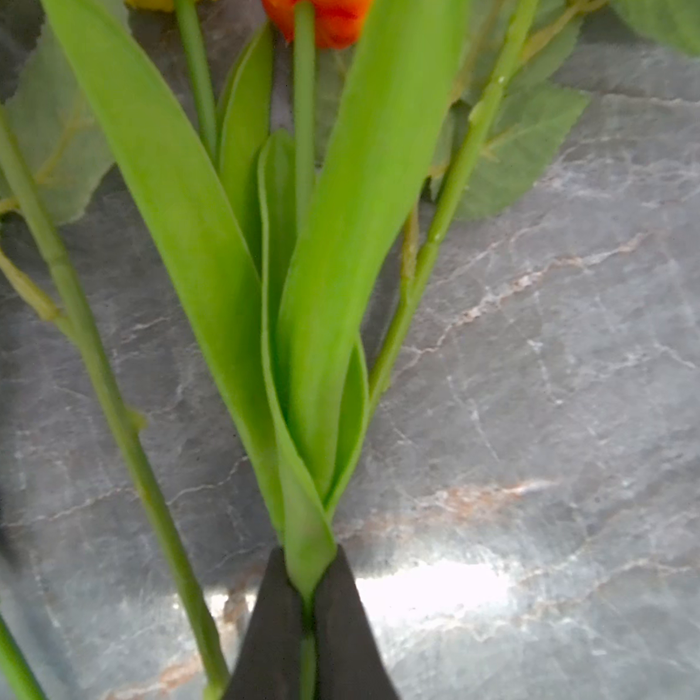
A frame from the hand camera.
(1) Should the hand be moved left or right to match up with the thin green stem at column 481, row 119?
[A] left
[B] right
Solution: B
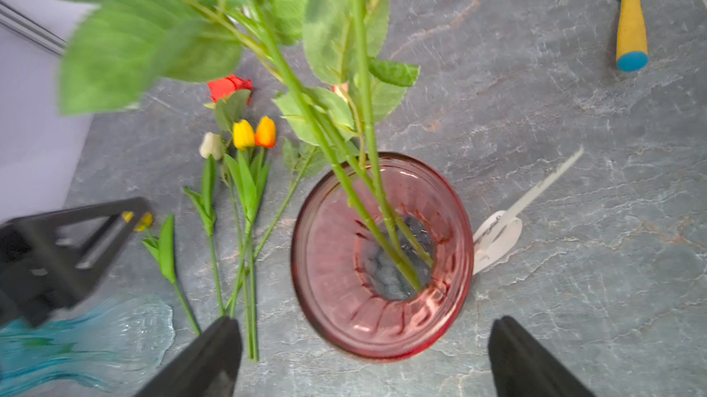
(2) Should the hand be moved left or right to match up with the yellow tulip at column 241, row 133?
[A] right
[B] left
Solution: B
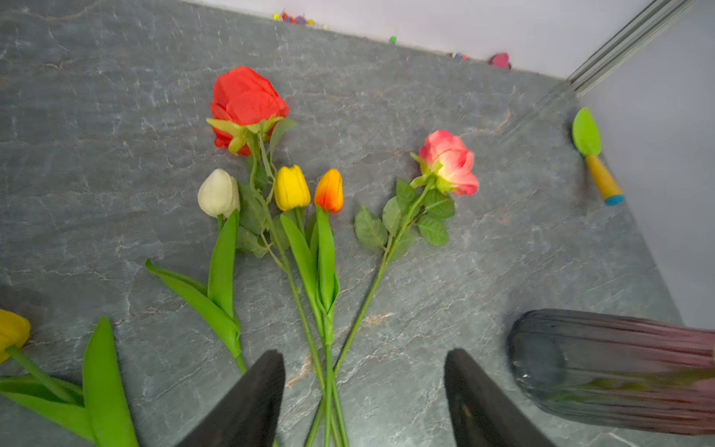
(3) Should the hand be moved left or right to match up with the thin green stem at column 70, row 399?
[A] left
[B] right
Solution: A
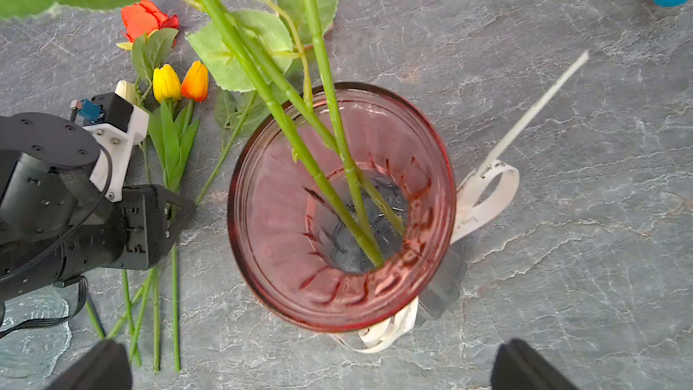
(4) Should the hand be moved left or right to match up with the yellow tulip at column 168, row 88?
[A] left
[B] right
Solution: A
